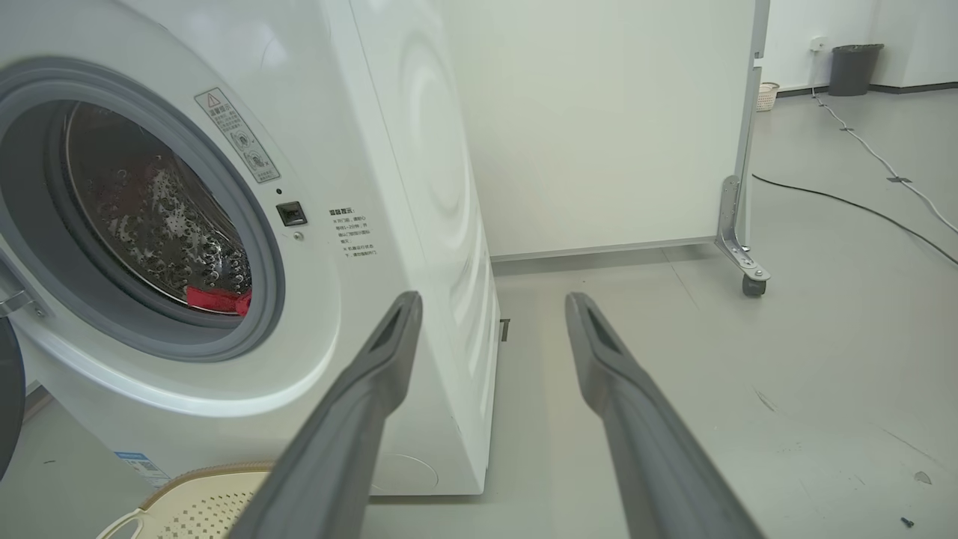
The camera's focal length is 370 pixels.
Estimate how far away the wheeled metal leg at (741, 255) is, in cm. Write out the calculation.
Actual size ≈ 24.0 cm
Edges: (722, 191), (753, 295)
Apparent size = √((753 - 722)² + (295 - 191)²) = 109 px
Distance from the camera = focal length · actual size / apparent size = 370 · 24.0 / 109 = 81.5 cm
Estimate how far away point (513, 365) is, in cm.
72.5
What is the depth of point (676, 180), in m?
0.812
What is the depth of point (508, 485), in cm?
52.0
